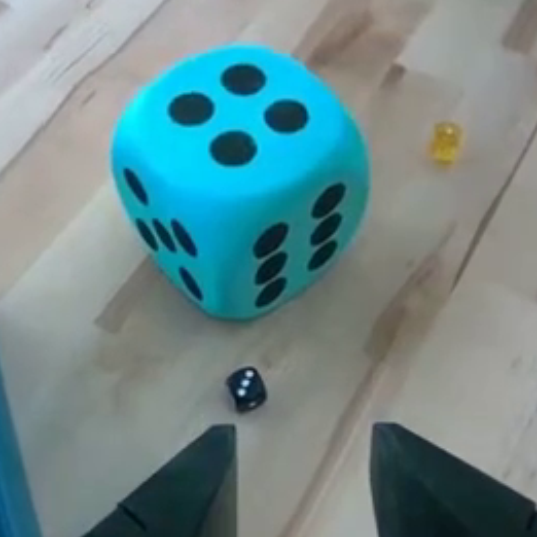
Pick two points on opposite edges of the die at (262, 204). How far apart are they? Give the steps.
Actual size ~ 10.3 cm
Edge pixels: (172, 68), (313, 280)
Size in the image = sqrt((313 - 172)**2 + (280 - 68)**2) = 255 px
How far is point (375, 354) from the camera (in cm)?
28.9
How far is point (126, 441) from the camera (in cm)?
27.2
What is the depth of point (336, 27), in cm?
39.1
